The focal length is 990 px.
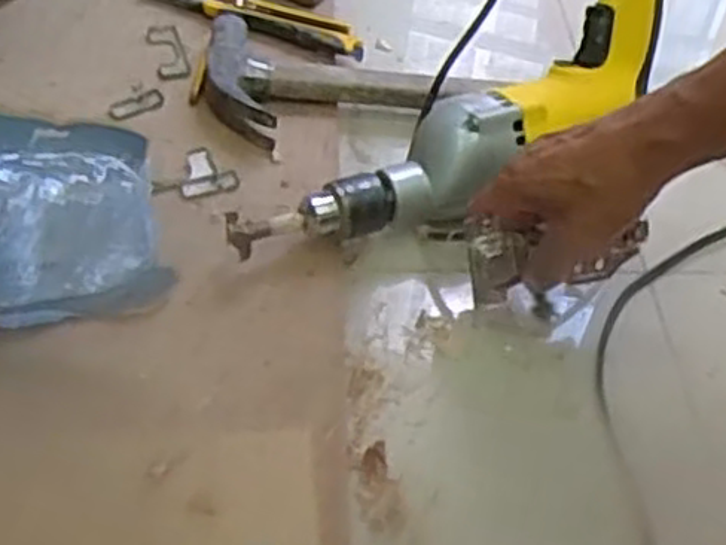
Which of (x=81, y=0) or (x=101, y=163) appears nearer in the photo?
(x=101, y=163)

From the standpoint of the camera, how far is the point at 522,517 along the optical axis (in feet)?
1.858

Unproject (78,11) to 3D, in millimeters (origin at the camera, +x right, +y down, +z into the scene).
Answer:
(-238, -218, 830)

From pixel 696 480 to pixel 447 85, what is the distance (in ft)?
1.142

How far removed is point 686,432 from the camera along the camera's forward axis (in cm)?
60.9

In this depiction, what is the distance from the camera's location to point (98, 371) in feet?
1.919

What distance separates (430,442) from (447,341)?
77 millimetres

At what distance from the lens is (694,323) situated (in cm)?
66.7

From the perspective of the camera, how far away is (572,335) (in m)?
0.649

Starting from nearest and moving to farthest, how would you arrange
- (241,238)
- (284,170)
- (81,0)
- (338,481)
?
(338,481)
(241,238)
(284,170)
(81,0)

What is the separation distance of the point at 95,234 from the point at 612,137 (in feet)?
1.079

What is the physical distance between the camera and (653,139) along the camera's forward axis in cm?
50.0

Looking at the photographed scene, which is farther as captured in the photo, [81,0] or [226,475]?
[81,0]

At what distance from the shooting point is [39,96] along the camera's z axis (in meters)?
0.756

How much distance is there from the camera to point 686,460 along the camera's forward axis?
1.965 feet

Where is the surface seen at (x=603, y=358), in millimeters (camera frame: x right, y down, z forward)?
(156, 55, 643)

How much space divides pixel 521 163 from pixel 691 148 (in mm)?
106

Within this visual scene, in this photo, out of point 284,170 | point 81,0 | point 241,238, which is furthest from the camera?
point 81,0

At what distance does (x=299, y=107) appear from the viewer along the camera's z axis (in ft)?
2.528

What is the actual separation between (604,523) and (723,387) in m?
0.129

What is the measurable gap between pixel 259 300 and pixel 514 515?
211 mm

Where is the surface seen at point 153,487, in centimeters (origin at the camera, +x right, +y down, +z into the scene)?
(-10.6, 11.0, 50.6)

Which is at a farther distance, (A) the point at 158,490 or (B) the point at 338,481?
(B) the point at 338,481
